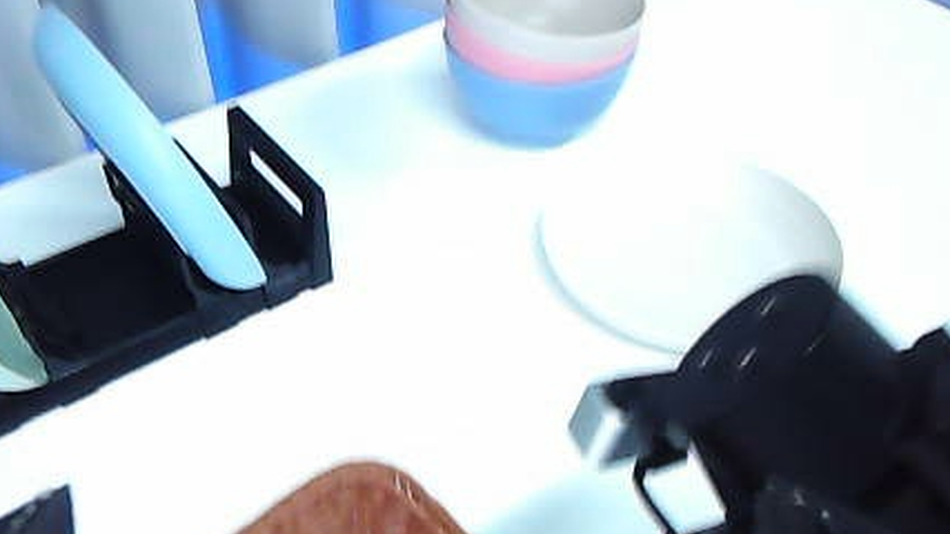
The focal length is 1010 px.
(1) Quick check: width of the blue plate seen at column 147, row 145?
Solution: 3.3 centimetres
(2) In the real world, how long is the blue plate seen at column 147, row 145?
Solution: 19.4 centimetres
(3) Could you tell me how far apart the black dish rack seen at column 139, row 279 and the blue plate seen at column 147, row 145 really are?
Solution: 16.0 centimetres
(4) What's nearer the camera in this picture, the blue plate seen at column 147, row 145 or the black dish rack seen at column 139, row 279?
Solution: the blue plate
